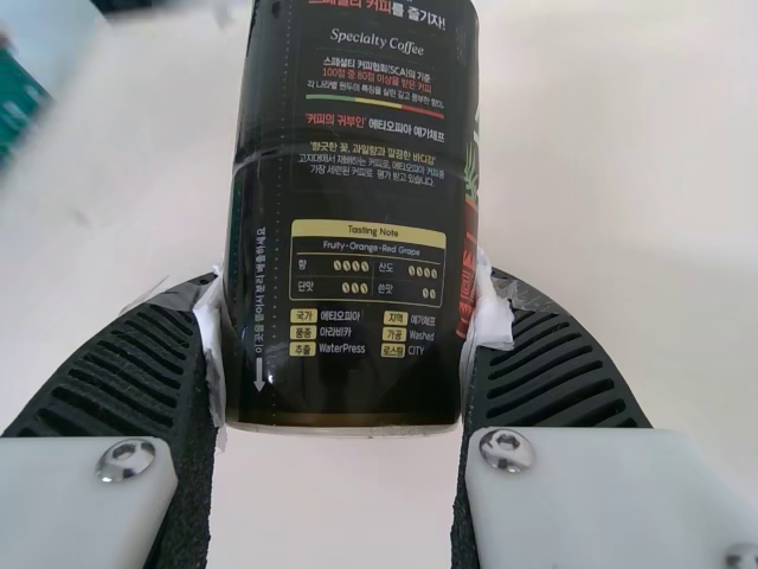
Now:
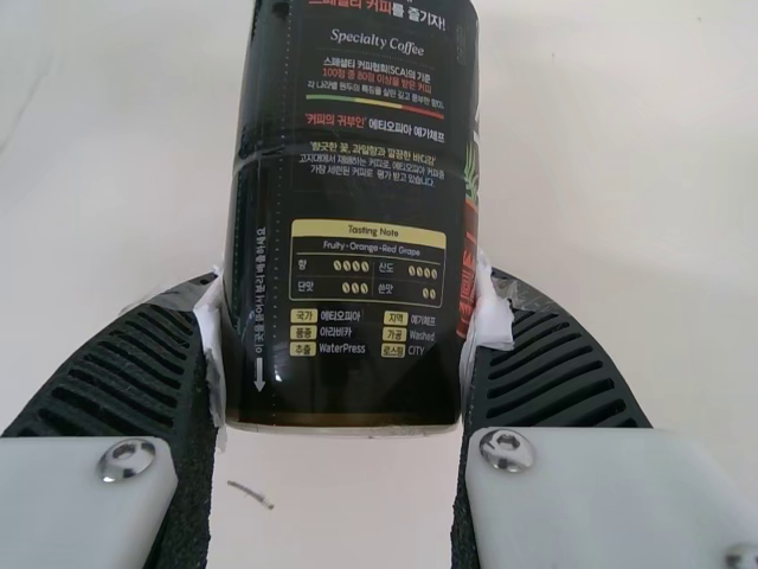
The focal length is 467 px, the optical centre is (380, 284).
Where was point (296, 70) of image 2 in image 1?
moved
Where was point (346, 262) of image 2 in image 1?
moved
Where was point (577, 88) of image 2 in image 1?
[587, 41]
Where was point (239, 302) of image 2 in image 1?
on the gripper
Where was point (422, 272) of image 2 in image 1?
moved
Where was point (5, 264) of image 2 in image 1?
[102, 254]
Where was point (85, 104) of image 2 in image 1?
[156, 118]
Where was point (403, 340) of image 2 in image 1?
moved
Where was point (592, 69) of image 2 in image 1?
[601, 22]
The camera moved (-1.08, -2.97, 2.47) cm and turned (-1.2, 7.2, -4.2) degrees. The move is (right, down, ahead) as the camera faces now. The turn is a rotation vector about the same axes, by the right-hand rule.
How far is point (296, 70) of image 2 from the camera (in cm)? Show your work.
Match in image 1: it moved, so can't triangulate
Depth ≈ 9.7 cm
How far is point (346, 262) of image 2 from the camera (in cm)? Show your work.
Match in image 1: it moved, so can't triangulate
Depth ≈ 9.2 cm
